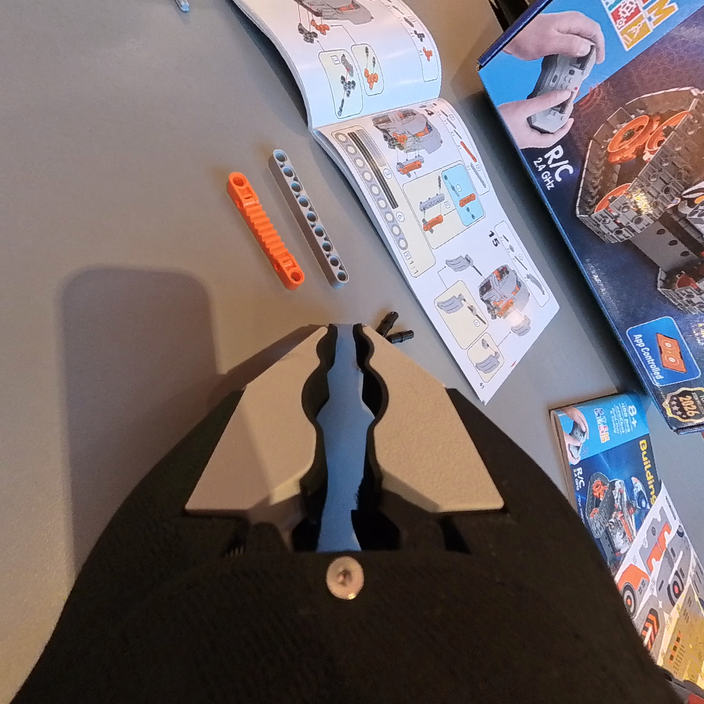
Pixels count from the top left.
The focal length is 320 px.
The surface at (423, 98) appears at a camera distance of 22 cm.
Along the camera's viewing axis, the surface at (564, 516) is 6 cm out.
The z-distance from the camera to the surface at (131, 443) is 11 cm.
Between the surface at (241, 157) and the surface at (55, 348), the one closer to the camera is the surface at (55, 348).
